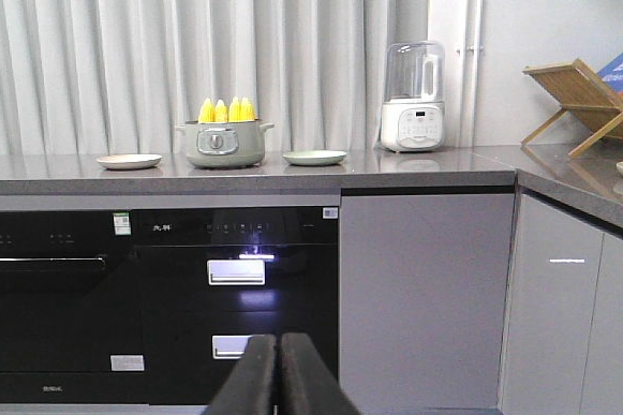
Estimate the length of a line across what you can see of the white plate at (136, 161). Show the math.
Actual size: about 18.2 cm
Endpoints: (98, 161), (159, 161)
Apparent size = 159 - 98 = 61 px
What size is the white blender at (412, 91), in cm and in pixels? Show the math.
Actual size: about 35.5 cm
Endpoints: (412, 43), (412, 150)
Apparent size = 150 - 43 = 107 px
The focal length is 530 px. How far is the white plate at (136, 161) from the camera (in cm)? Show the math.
Depth = focal length * actual size / apparent size = 530 * 18.2 / 61 = 158.1 cm
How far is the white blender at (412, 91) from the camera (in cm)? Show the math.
Depth = focal length * actual size / apparent size = 530 * 35.5 / 107 = 175.8 cm
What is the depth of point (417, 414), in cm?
162.0
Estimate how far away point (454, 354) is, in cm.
154.9
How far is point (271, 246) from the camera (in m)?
1.491
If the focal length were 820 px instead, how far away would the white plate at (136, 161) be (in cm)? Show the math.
Depth = focal length * actual size / apparent size = 820 * 18.2 / 61 = 244.7 cm
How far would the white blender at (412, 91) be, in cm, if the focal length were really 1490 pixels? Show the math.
Depth = focal length * actual size / apparent size = 1490 * 35.5 / 107 = 494.3 cm
